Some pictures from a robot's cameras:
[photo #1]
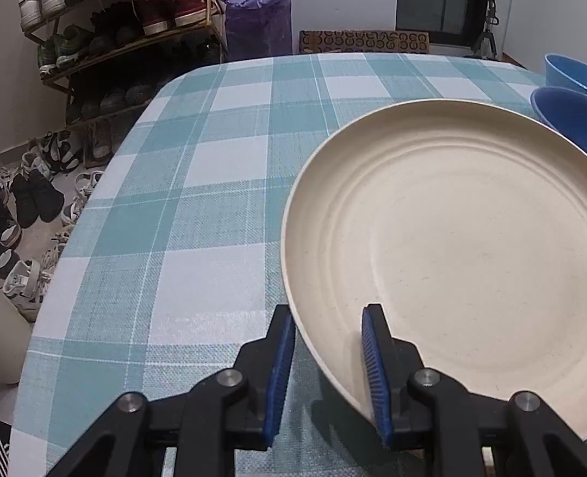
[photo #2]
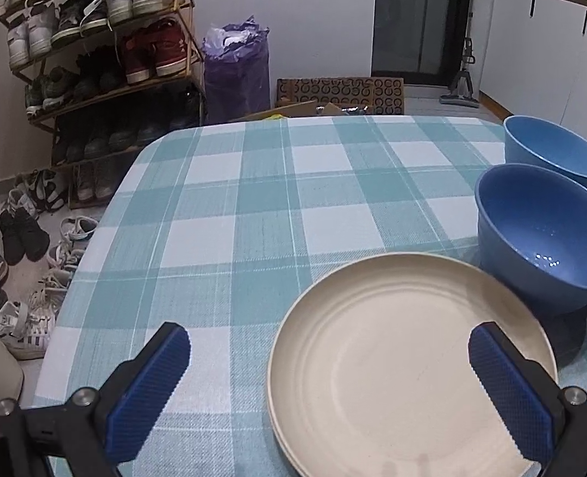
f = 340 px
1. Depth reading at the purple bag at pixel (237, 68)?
~81.8 centimeters
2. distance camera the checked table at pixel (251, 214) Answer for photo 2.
~37.1 centimeters
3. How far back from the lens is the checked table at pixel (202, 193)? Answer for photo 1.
~27.9 centimeters
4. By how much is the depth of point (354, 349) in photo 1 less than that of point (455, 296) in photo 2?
11.8 centimeters
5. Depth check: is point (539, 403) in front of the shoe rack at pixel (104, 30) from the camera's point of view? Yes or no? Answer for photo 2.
yes
